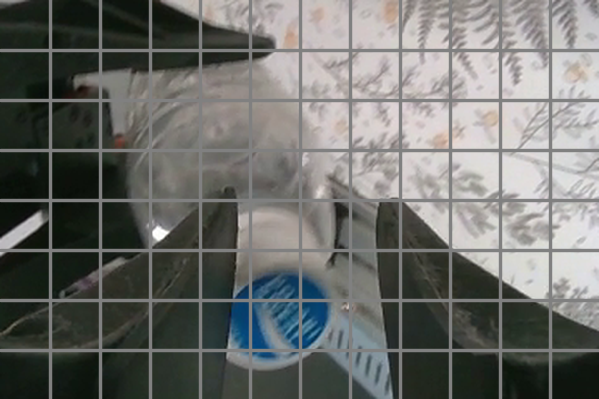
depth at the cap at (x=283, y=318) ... 15 centimeters
